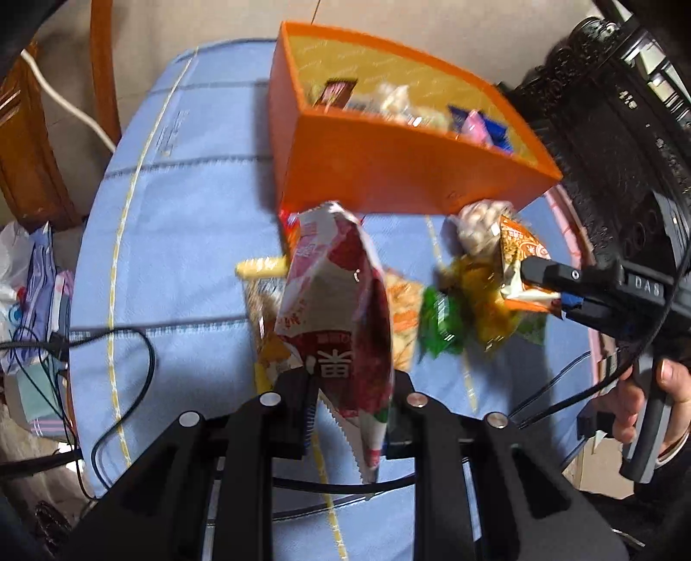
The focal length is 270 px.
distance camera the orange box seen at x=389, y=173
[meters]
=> I'd estimate 0.192 m.
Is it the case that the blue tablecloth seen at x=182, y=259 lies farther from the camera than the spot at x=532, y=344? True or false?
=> False
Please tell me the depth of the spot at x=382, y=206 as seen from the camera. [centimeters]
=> Maybe 24.4 cm.
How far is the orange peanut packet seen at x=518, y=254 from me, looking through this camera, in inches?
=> Around 7.1 in.
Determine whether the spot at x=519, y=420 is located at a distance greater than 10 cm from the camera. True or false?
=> True
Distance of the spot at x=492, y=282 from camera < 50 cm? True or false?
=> True
